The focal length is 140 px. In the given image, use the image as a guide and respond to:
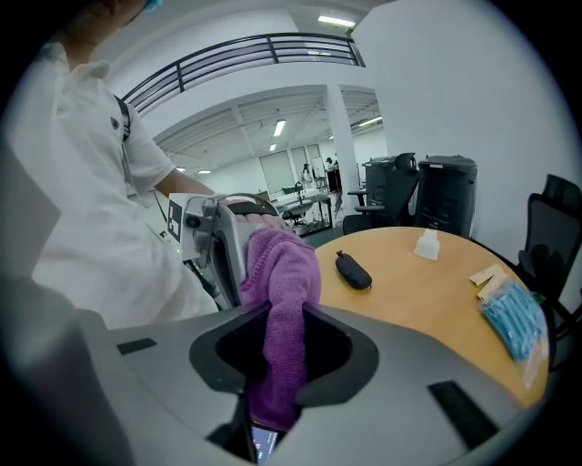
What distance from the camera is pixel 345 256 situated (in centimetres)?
47.0

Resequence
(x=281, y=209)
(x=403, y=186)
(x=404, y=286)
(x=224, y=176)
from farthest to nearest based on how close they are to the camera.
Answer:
(x=224, y=176), (x=281, y=209), (x=403, y=186), (x=404, y=286)

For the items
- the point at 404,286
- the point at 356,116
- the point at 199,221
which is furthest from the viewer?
the point at 356,116

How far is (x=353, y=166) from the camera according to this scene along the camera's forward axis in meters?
1.931

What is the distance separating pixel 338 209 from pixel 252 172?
3.450 meters

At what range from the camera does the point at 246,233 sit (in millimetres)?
115

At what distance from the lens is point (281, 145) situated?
14.923 feet

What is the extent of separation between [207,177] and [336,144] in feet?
15.741

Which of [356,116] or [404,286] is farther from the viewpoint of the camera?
[356,116]

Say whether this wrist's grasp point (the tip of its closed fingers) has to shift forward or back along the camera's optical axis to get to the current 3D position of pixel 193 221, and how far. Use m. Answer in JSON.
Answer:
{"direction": "forward", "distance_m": 0.029}

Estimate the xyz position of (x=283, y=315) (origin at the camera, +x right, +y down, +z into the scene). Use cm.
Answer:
(-0.3, 5.5, 8.6)

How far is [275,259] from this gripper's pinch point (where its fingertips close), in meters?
0.033

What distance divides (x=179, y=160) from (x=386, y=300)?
15.213 ft

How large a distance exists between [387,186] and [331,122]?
4.632 ft

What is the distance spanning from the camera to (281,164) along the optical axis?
480.5 centimetres

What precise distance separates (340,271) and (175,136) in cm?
328.1

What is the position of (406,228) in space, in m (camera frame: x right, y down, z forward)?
(0.619, -0.031, 0.577)

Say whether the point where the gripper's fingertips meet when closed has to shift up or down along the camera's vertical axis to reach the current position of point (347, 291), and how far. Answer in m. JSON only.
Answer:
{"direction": "down", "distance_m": 0.128}

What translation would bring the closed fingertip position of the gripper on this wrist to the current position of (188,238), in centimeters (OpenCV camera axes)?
(-11.7, -4.9, 4.5)

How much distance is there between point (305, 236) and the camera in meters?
2.474

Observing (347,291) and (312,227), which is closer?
(347,291)

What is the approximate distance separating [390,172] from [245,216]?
1.783m

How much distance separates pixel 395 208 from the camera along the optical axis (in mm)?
1014

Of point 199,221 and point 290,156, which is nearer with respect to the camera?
point 199,221

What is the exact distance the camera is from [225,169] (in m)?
4.629

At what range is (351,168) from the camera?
1.945 metres

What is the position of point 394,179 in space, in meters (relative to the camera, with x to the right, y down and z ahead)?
(1.057, -0.545, 1.100)
